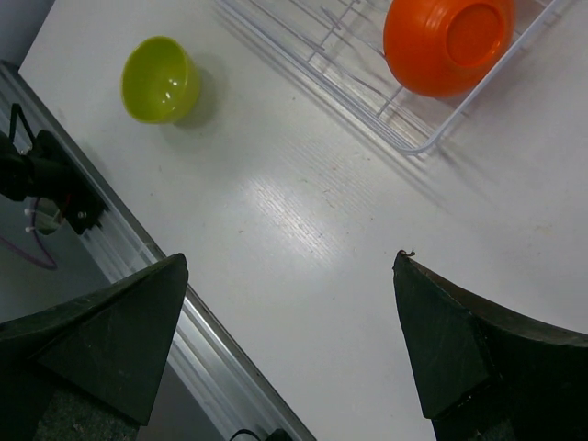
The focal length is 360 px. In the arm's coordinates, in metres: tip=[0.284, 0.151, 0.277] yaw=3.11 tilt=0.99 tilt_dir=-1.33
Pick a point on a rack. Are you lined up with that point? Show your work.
Rack: pixel (329, 39)
Spot straight below the gripper: (391, 248)
Offset right in the picture: about -0.068 m
Offset up in the picture: about 0.249 m
Picture right, in the arm's axes = (cos(yaw), sin(yaw)) = (cos(3.11), sin(3.11)) = (-1.000, 0.032)
Picture up, in the arm's axes = (-sin(yaw), cos(yaw)) = (-0.032, -1.000)
Move = offset right * picture right + offset up * picture up = -0.068 * (-1.000, 0.032) + 0.249 * (-0.032, -1.000) = (0.060, -0.251) m
Target = tip + move = (0.284, 0.151) + (0.060, -0.251) = (0.344, -0.100) m
Length of the move = sqrt(0.060^2 + (-0.251)^2) = 0.258 m
Lined up (within 0.02 m)? 0.258 >= 0.02, so no
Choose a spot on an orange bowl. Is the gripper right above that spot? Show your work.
Orange bowl: pixel (442, 43)
Spot straight below the gripper: (391, 248)
Offset right in the picture: about 0.059 m
Offset up in the picture: about 0.162 m
Picture right, in the arm's axes = (cos(yaw), sin(yaw)) = (cos(3.11), sin(3.11)) = (-1.000, 0.032)
Picture up, in the arm's axes = (-sin(yaw), cos(yaw)) = (-0.032, -1.000)
Move = offset right * picture right + offset up * picture up = 0.059 * (-1.000, 0.032) + 0.162 * (-0.032, -1.000) = (-0.064, -0.160) m
Target = tip + move = (0.284, 0.151) + (-0.064, -0.160) = (0.220, -0.009) m
Length of the move = sqrt((-0.064)^2 + (-0.160)^2) = 0.172 m
Lined up (within 0.02 m)? 0.172 >= 0.02, so no
